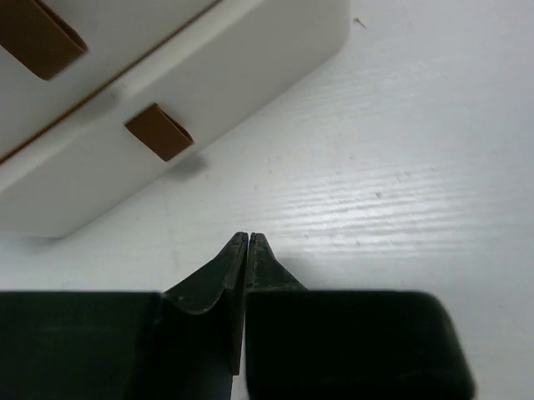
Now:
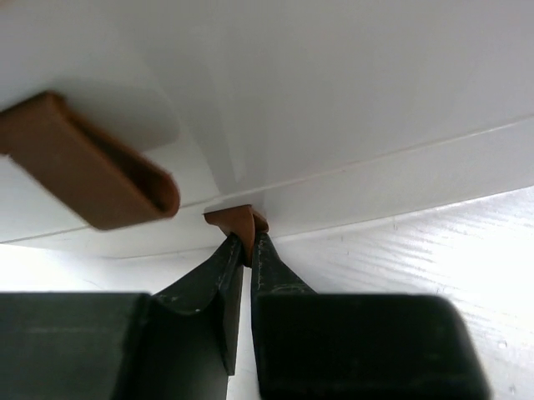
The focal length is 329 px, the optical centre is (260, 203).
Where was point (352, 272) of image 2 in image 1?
[239, 137]
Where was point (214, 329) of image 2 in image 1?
on the gripper
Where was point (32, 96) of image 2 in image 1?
out of view
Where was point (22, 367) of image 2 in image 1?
on the gripper
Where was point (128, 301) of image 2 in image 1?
on the gripper
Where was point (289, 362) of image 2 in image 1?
on the gripper
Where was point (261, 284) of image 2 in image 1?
on the gripper
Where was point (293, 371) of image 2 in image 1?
on the gripper
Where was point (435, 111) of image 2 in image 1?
out of view
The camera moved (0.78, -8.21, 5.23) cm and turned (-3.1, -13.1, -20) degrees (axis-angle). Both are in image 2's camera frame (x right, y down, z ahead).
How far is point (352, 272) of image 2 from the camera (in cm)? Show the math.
Same point in image 1: (239, 137)
Lens distortion: small
Without the rotation = (239, 137) rotated by (3.1, 13.1, 20) degrees = (341, 127)
Shift in y = 127 - 272 = -145 px
Pixels from centre = 127 - 203 = -76 px
Depth = (focal length · move down - pixels from centre · move ahead) / shift = (329 · (-8.21) - (-76) · 5.23) / (-145) = (-2701.09 - (-397.48)) / (-145) = -2303.61 / (-145) = 15.9 cm
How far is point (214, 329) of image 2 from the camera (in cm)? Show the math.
Same point in image 1: it moves with the camera, so can't triangulate
Depth by eye ≈ 6.5 cm
